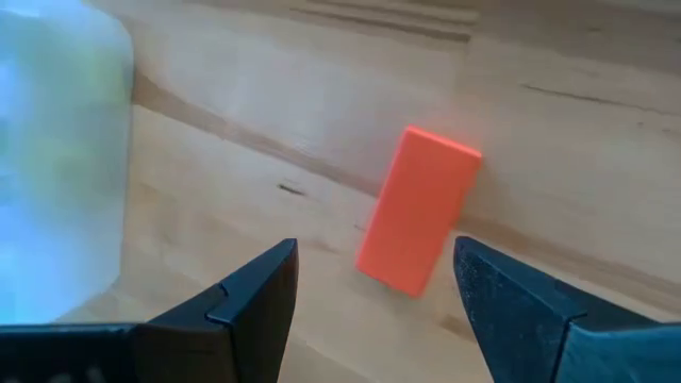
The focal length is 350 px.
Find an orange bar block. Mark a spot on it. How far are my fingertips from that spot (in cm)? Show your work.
Where the fingertips would meet: pixel (379, 250), depth ≈ 10.9 cm
Orange bar block: pixel (436, 165), depth ≈ 12.6 cm
Ahead = object depth − fingertip depth = 12.6 − 10.9 = 1.7 cm
Right of the fingertips ≈ 2.3 cm
Down from the fingertips ≈ -2.8 cm
Total distance = √(ahead² + right² + down²) = √(1.7² + 2.3² + (-2.8)²) = 4.0 cm
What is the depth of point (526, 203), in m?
0.130
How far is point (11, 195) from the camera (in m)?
0.156
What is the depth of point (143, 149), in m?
0.202
